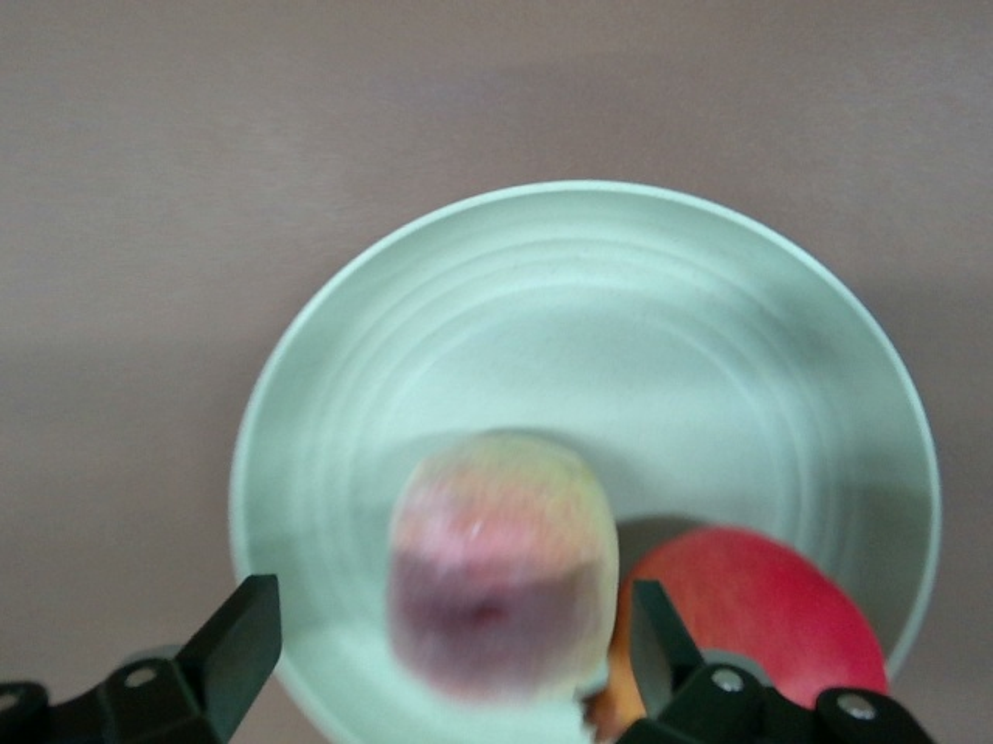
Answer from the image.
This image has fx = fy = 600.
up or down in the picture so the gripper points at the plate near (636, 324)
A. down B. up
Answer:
B
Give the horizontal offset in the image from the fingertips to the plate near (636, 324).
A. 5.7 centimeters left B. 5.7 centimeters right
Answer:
B
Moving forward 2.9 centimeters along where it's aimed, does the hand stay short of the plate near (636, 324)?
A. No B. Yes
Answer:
B
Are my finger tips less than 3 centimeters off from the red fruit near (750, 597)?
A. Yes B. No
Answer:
B
